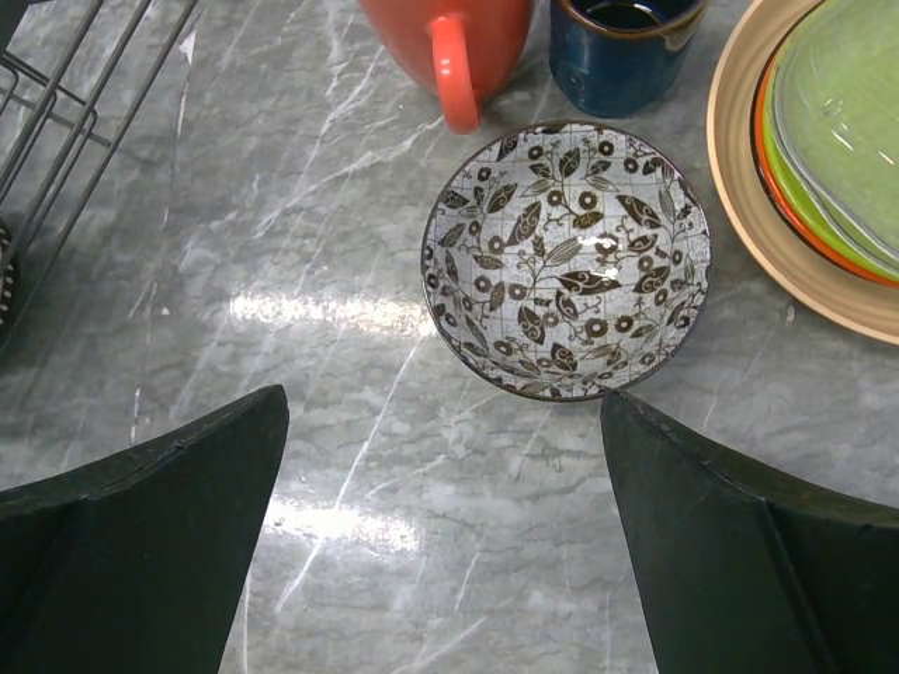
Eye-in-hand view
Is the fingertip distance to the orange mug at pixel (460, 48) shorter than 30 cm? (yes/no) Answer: Yes.
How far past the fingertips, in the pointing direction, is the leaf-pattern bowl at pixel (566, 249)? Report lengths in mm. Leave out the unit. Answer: 125
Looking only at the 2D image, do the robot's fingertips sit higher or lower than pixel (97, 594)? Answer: Higher.
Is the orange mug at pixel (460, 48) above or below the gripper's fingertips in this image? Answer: Above.
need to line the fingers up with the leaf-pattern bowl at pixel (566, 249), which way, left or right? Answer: right
